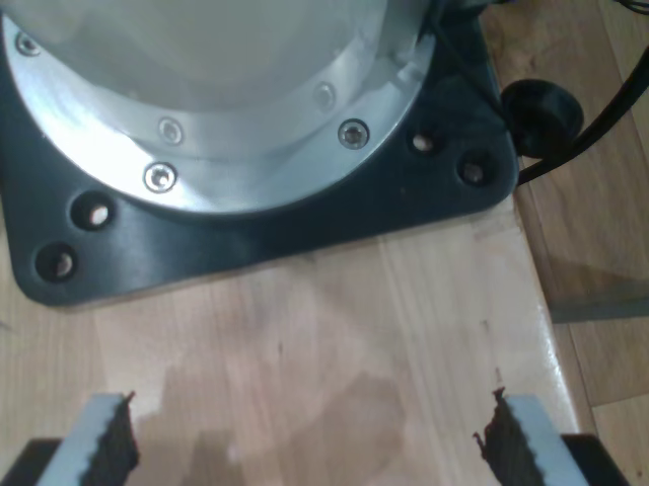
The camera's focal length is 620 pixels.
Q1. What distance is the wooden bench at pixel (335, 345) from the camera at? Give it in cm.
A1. 17 centimetres

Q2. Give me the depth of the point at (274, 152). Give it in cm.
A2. 17 centimetres

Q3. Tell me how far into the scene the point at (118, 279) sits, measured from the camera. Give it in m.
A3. 0.17 metres

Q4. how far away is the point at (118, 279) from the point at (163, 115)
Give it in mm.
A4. 48 millimetres

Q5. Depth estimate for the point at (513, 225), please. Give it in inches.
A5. 7 inches

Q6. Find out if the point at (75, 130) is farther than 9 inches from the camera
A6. no

